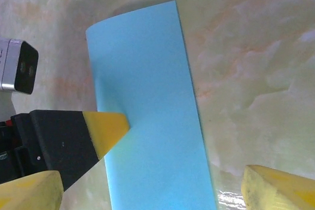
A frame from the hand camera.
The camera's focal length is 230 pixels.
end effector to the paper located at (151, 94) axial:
10.7 cm
